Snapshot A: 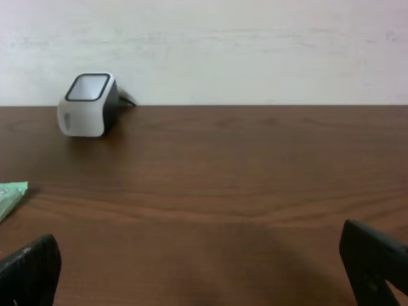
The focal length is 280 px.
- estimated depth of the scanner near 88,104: 18.2 in
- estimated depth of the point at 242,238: 11.8 in
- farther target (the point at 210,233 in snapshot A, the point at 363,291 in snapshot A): the point at 210,233 in snapshot A
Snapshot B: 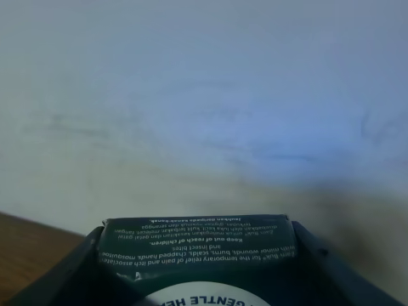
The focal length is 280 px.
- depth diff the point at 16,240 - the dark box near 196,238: 9.3 in
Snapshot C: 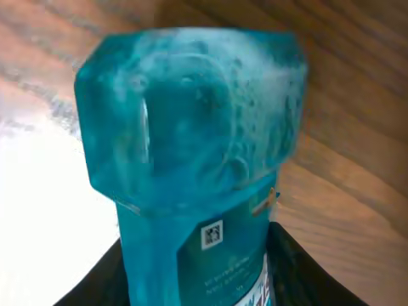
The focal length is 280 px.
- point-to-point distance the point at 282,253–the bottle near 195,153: 1.5 in
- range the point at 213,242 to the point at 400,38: 4.8 in
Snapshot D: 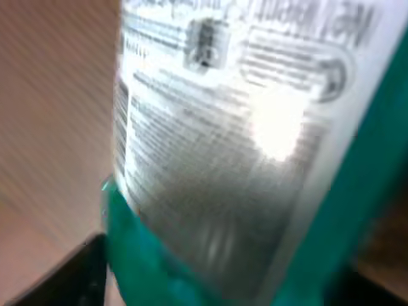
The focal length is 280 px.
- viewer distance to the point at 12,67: 4.5 in
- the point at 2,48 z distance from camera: 4.4 in
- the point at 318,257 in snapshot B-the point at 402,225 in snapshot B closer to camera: the point at 318,257 in snapshot B
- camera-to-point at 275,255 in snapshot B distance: 2.8 in
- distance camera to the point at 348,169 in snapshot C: 5.5 in
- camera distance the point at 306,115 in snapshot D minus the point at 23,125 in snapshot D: -2.4 in
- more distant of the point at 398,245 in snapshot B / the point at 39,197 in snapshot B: the point at 39,197 in snapshot B
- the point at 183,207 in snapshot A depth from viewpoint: 13.4 in
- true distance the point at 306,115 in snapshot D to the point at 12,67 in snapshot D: 4.7 in
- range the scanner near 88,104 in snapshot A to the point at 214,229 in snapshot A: 12.2 in
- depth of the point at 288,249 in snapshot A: 11.2 in
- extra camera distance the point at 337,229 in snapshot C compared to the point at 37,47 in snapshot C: 2.4 in
